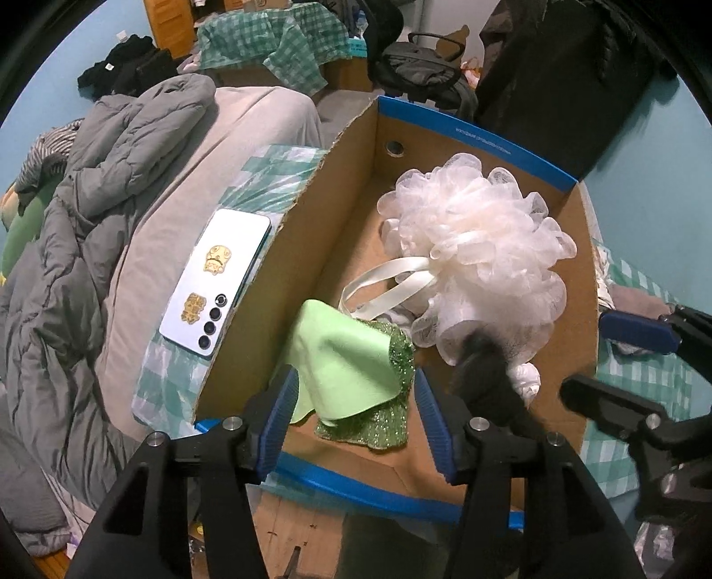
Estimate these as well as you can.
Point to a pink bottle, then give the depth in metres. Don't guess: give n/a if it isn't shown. n/a
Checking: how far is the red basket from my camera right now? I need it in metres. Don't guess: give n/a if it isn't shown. n/a
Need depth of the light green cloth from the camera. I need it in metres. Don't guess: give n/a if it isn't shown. approximately 0.178 meters
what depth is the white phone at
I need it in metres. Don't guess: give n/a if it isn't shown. approximately 0.246 meters
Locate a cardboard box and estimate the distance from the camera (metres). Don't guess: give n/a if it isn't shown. (284, 285), 0.176 meters
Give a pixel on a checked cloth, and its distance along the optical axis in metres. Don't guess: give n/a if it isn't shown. (263, 183), 0.297 meters
